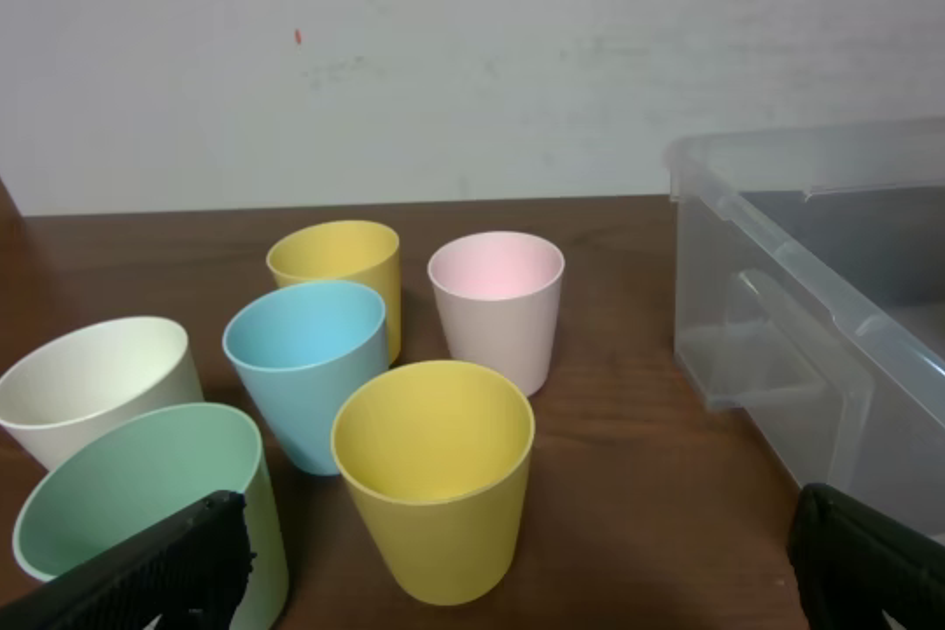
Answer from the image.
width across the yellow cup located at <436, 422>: 3 in.
